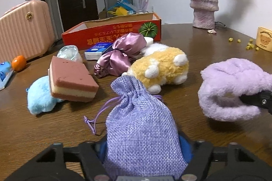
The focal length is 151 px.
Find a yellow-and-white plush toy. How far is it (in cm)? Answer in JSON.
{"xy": [162, 68], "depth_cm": 21.9}
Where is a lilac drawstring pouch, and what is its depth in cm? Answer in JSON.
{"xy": [140, 130], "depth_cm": 12.5}
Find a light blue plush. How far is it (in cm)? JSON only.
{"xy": [40, 98], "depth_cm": 20.2}
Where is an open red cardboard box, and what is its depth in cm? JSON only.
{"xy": [114, 32], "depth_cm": 42.7}
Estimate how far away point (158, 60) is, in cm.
22.1
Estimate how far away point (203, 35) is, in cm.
50.8
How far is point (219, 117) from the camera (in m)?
0.140
